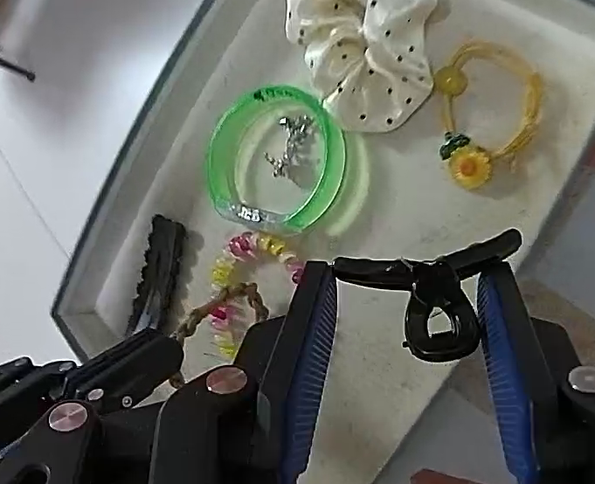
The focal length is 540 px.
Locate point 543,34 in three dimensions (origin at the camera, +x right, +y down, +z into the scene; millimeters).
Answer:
(110, -93, 212)

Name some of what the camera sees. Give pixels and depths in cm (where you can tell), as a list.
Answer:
- black hair clip (161, 266): 30.5 cm
- green bangle (279, 165)
- cream dotted scrunchie (366, 38): 21.7 cm
- yellow sunflower hair tie (488, 117)
- pink-and-yellow bead bracelet (257, 257)

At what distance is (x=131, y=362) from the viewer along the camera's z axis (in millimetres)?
217

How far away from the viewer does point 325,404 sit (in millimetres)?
255

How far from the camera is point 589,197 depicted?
202 millimetres

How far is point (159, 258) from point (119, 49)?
1115 millimetres

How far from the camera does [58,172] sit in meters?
1.332

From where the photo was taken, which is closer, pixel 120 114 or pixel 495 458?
pixel 495 458

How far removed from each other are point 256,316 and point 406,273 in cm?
16.1

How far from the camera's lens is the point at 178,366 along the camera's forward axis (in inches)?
9.21

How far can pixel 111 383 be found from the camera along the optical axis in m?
0.208

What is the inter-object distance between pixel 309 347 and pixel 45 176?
1.464 meters

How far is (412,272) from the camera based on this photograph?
119 millimetres

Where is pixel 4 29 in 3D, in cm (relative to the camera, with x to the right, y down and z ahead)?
(-110.2, -69.2, 163.9)

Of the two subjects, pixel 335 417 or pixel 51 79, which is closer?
pixel 335 417

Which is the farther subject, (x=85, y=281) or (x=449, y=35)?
(x=85, y=281)

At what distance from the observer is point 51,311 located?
0.319 m

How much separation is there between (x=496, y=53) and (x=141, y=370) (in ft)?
0.683
